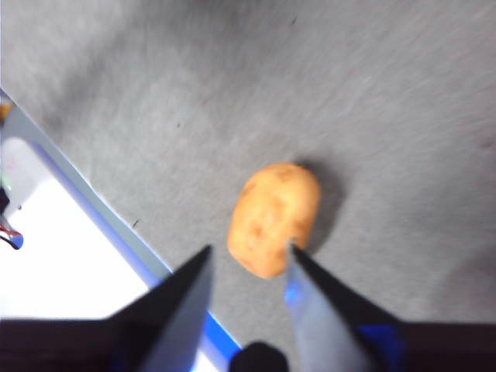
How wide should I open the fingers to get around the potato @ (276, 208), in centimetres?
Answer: 6.0
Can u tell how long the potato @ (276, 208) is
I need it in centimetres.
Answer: 9.1
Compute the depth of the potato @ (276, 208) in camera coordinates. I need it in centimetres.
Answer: 25.2
